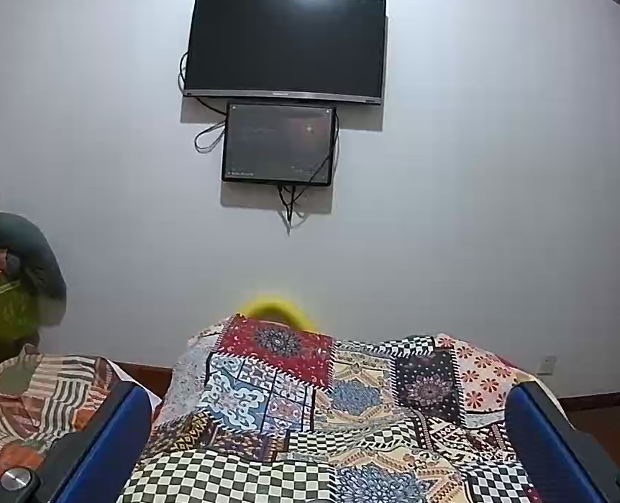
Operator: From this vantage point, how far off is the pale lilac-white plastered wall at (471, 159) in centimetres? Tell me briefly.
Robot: Roughly 163 cm from the viewpoint.
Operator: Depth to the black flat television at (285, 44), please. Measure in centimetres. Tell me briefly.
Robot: Around 150 cm.
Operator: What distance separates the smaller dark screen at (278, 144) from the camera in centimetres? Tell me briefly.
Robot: About 154 cm from the camera.
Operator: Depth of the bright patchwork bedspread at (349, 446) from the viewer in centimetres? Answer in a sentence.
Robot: The camera is 61 cm from the bright patchwork bedspread at (349, 446).
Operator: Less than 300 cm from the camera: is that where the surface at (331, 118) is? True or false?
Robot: True.
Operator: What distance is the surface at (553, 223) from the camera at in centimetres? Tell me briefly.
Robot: Depth: 167 cm.
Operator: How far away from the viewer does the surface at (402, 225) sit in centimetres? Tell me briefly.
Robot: Roughly 167 cm.
